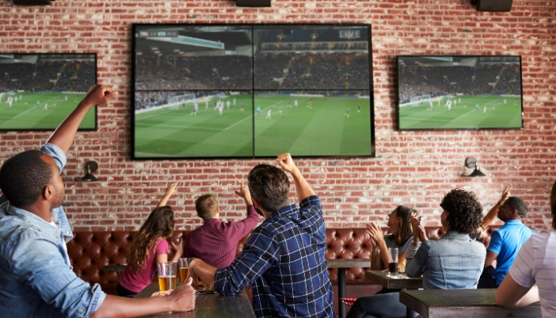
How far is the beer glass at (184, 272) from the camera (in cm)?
252.3
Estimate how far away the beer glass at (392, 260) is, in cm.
366.6
